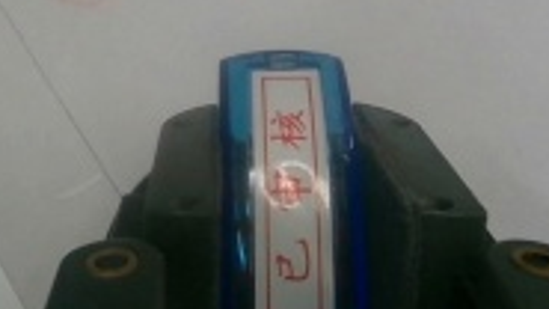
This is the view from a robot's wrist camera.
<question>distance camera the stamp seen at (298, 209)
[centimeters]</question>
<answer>Looks like 9 cm.</answer>
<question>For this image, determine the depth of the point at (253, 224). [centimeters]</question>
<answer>I'd say 9 cm.</answer>
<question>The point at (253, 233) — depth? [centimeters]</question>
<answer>The camera is 9 cm from the point at (253, 233).</answer>
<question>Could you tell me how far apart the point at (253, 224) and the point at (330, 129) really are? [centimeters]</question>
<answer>I'd say 2 cm.</answer>
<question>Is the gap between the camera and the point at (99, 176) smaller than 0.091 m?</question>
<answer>no</answer>
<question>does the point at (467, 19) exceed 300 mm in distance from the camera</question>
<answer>no</answer>
